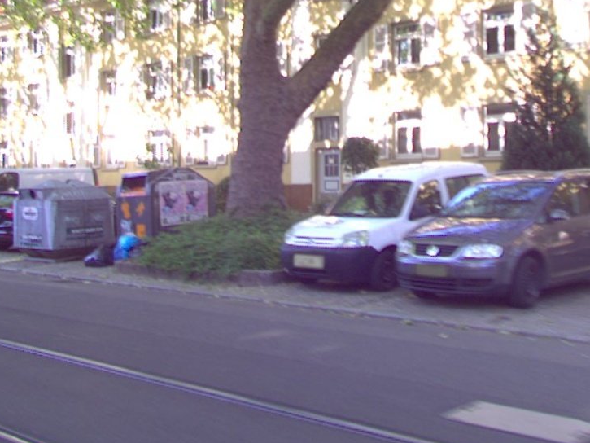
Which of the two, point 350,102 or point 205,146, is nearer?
point 350,102

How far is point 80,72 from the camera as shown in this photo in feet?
130

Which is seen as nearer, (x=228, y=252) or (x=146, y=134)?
(x=228, y=252)

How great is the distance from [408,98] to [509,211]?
16945 mm

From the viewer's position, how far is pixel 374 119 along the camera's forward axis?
27.4 meters

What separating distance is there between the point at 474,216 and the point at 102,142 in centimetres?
3107

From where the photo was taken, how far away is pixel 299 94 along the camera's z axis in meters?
14.7

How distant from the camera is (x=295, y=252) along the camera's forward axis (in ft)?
37.1

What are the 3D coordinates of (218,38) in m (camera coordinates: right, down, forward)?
(-3.09, -7.23, 32.85)

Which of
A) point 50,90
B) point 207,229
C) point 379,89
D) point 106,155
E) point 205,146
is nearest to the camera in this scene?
point 207,229

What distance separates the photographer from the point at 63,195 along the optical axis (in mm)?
16632

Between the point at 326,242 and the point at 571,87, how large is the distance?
12.0 metres

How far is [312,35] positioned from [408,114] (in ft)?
16.1

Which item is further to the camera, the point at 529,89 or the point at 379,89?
the point at 379,89

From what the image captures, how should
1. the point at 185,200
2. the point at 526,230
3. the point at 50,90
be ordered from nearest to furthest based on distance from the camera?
the point at 526,230 < the point at 185,200 < the point at 50,90

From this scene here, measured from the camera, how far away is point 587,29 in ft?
73.1

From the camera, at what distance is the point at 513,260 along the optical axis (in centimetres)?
946

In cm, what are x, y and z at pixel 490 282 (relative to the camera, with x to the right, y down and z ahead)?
(228, 69, 939)

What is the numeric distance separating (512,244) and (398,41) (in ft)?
61.8

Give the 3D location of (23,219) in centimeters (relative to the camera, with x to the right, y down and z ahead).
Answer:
(-560, -6, 1706)

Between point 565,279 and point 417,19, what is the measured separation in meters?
17.5

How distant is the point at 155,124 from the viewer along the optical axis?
35.9 metres

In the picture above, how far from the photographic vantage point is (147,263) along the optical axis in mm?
13852
